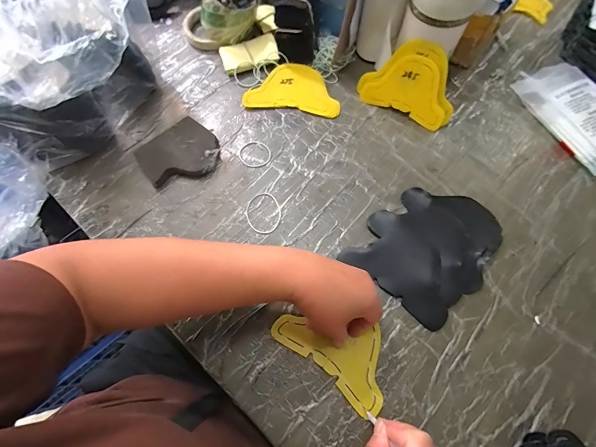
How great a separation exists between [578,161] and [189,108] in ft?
1.896

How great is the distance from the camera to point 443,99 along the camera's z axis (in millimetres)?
442

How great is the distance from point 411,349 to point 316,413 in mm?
128

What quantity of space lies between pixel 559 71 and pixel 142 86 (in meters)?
0.642

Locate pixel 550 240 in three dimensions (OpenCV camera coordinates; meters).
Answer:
(0.327, 0.022, 0.398)

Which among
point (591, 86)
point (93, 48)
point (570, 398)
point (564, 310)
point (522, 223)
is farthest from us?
point (591, 86)

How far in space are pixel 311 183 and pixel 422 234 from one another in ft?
0.537

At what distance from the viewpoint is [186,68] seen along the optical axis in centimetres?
52.1

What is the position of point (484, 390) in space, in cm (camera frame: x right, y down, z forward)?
(20.3, 18.2, 33.7)

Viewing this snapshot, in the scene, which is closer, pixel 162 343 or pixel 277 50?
pixel 162 343

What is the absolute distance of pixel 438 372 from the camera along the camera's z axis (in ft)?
1.137

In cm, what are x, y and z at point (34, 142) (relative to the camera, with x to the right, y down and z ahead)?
(-33.2, -10.2, 38.8)

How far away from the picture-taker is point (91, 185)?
43.7 cm

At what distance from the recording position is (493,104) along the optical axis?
47.9 cm

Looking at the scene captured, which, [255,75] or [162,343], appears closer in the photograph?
[162,343]

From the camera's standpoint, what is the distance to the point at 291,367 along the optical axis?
34.9 centimetres

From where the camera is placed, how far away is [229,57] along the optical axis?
0.512 meters

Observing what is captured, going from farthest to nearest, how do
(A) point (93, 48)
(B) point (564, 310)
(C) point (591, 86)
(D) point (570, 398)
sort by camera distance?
(C) point (591, 86) > (B) point (564, 310) > (D) point (570, 398) > (A) point (93, 48)

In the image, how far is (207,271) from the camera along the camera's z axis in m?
0.271

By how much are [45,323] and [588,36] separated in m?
0.743

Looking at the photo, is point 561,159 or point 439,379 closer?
point 439,379

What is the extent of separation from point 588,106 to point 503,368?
0.390 meters

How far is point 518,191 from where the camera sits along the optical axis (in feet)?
1.387
